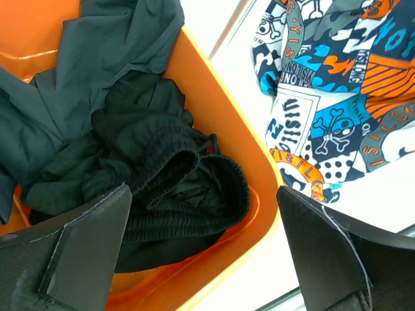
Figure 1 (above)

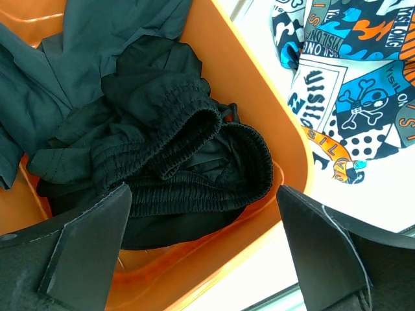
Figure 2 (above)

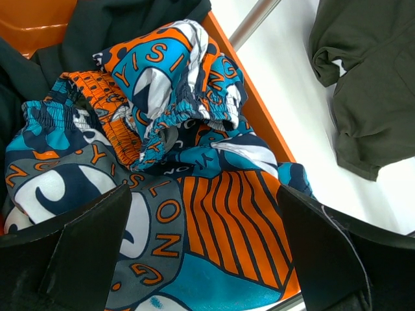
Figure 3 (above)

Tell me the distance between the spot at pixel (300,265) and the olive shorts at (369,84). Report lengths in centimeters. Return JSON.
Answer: {"estimate_cm": 51.9}
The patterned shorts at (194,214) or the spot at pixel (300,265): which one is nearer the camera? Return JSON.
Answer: {"estimate": "spot at pixel (300,265)"}
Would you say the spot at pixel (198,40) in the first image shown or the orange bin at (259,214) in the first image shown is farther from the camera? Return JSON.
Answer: {"estimate": "spot at pixel (198,40) in the first image shown"}
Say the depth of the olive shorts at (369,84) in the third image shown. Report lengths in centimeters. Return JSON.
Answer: {"estimate_cm": 50.3}
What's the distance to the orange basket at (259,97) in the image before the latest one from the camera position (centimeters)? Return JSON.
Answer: {"estimate_cm": 28.7}
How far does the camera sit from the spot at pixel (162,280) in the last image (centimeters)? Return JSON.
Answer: {"estimate_cm": 15.7}
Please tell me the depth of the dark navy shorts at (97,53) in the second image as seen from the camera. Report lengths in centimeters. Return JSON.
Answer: {"estimate_cm": 32.9}
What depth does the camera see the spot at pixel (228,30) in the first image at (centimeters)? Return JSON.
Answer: {"estimate_cm": 38.4}
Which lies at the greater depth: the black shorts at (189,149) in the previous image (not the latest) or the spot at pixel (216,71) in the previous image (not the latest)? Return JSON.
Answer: {"estimate": "spot at pixel (216,71) in the previous image (not the latest)"}
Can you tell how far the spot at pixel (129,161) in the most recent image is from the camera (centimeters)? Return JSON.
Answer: {"estimate_cm": 24.3}
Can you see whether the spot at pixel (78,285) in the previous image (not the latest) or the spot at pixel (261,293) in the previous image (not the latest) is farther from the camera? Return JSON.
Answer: {"estimate": "spot at pixel (261,293) in the previous image (not the latest)"}
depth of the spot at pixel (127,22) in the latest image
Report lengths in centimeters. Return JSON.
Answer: {"estimate_cm": 31.8}
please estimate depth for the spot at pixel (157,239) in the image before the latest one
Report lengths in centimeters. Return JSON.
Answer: {"estimate_cm": 26.5}
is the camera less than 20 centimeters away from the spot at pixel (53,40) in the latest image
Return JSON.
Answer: {"estimate": false}
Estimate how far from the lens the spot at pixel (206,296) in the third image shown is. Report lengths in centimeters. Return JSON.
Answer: {"estimate_cm": 15.5}
